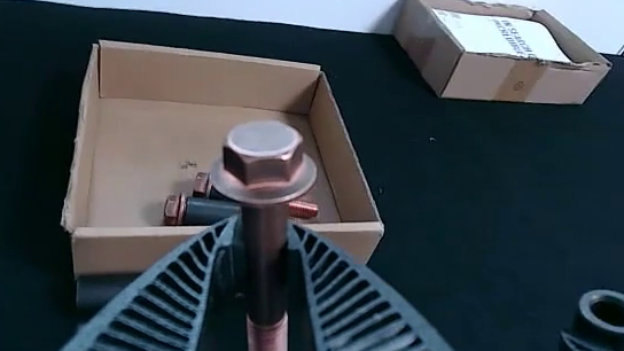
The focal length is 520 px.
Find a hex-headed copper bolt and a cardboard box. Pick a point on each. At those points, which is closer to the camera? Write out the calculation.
Hex-headed copper bolt: at (264, 171), depth ~ 10.5 cm
Cardboard box: at (458, 73), depth ~ 56.9 cm
Compare the depths: 10.5 < 56.9
Answer: hex-headed copper bolt
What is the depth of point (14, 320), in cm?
27.9
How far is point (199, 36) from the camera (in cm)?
58.6
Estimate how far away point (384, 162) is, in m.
0.470
